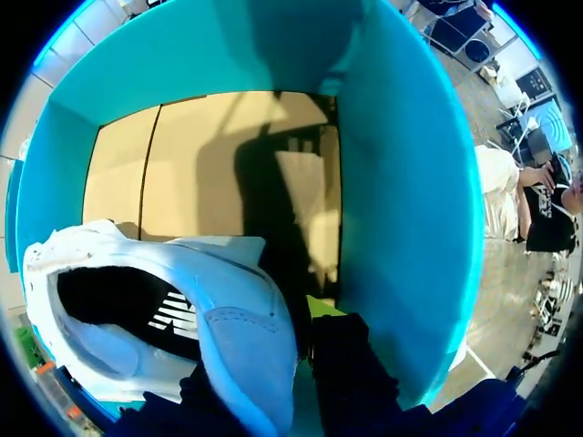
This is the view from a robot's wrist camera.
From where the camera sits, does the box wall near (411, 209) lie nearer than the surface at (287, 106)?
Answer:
Yes
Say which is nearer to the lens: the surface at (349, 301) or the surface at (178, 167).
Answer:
The surface at (349, 301)
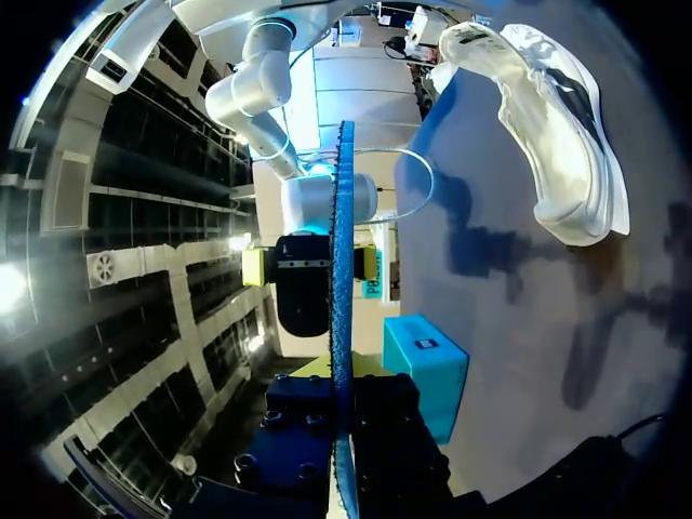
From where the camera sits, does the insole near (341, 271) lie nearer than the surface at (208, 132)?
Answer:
Yes
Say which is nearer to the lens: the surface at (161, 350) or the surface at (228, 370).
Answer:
The surface at (161, 350)
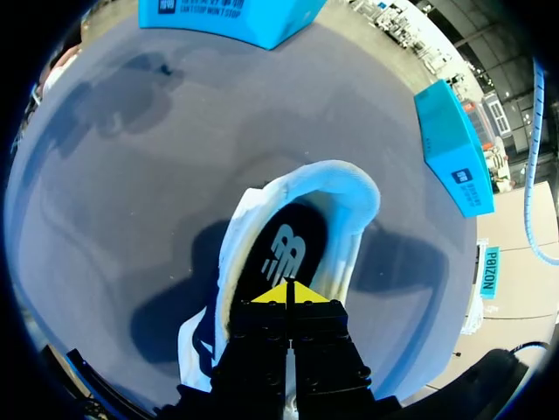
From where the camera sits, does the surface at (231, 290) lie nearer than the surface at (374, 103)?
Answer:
Yes
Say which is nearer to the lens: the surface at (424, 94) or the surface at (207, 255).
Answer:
The surface at (207, 255)
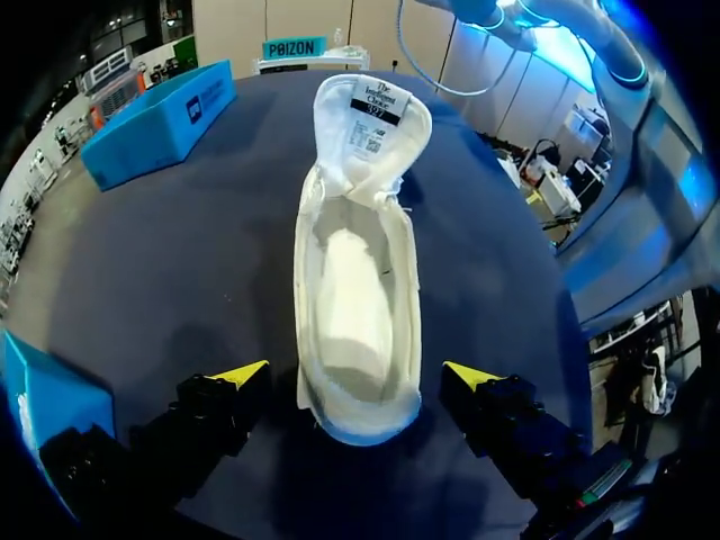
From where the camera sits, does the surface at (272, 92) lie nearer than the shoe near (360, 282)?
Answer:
No
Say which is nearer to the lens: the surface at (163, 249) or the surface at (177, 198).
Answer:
The surface at (163, 249)
